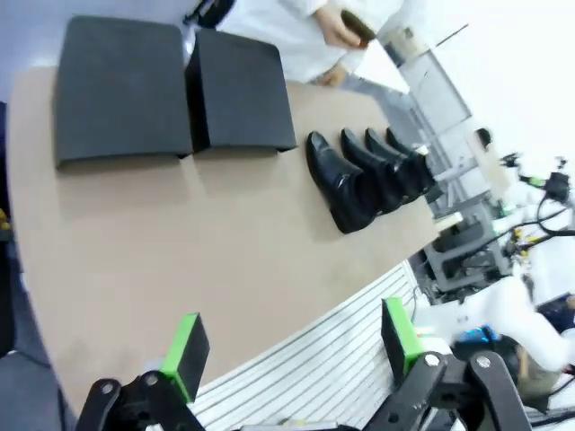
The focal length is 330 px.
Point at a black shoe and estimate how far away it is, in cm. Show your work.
Location: (348, 192)
Endpoints: (320, 189), (359, 169)
Span in pixels = √((359 − 320)² + (189 − 169)²) = 44 px
Actual span ≈ 10.4 cm
Depth = focal length × actual span / span in pixels = 330 × 10.4 / 44 = 78.0 cm
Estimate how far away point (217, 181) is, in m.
0.592
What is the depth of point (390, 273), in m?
1.078
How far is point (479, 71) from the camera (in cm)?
284.1
